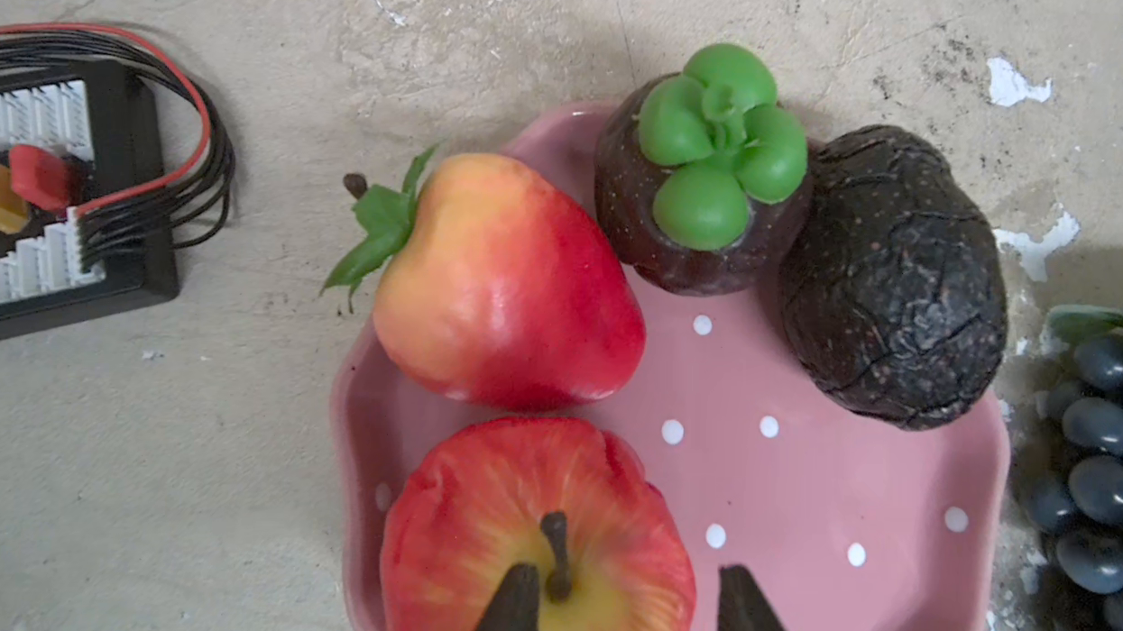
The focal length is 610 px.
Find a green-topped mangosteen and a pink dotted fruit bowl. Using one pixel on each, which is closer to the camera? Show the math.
Green-topped mangosteen: pixel (703, 177), depth ≈ 14.4 cm
Pink dotted fruit bowl: pixel (815, 475), depth ≈ 19.1 cm
Compare the depths: 14.4 < 19.1
Answer: green-topped mangosteen
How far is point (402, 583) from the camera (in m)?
0.108
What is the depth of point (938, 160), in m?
0.165
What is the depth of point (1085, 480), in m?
0.183
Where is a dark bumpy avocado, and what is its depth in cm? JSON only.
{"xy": [895, 278], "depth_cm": 15.1}
